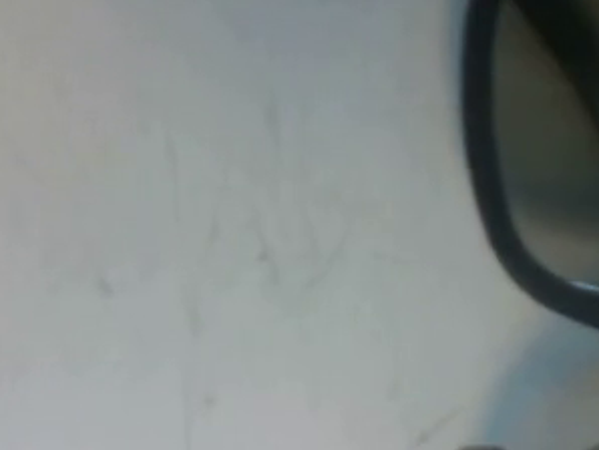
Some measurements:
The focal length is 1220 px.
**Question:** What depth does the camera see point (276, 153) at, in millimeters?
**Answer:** Roughly 186 millimeters.

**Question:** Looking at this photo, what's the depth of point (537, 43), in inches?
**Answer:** Close to 7.3 inches.

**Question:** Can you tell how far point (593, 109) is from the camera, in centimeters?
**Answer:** 18.6 centimeters or so.

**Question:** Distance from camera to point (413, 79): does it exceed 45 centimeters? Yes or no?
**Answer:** no

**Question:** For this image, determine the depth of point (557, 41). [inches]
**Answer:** 7.2 inches or so.

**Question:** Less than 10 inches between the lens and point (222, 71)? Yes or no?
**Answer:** yes

